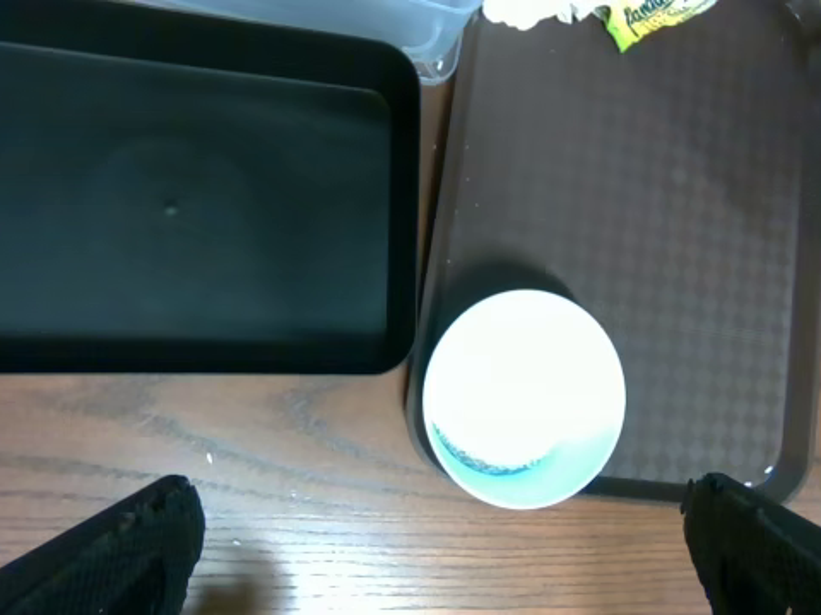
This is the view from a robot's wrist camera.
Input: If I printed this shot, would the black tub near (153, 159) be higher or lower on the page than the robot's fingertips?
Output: Higher.
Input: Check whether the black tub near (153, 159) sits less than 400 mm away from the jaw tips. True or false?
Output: True.
